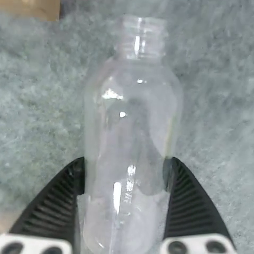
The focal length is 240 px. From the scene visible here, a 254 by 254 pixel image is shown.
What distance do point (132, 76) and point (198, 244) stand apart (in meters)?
0.103

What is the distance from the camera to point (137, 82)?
15.0 centimetres

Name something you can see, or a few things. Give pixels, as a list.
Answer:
- open bottle [132, 121]

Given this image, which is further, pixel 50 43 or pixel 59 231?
pixel 50 43

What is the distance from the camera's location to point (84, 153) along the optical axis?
0.184 metres

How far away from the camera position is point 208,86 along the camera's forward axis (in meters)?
0.173

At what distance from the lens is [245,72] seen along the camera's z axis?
6.75 inches

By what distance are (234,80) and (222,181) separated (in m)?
0.084

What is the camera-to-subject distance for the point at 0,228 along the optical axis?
20.0 centimetres

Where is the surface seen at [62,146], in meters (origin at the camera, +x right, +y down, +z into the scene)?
(-0.049, 0.014, 0.181)

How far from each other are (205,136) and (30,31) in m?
0.144

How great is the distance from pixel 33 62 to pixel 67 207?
10.7 cm

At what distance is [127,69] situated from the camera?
0.493 feet

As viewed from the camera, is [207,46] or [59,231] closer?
[59,231]

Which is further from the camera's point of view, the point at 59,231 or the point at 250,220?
the point at 250,220

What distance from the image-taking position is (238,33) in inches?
6.43

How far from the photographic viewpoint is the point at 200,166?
193 mm

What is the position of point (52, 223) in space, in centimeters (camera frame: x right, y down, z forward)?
(-2.7, 3.5, 8.8)
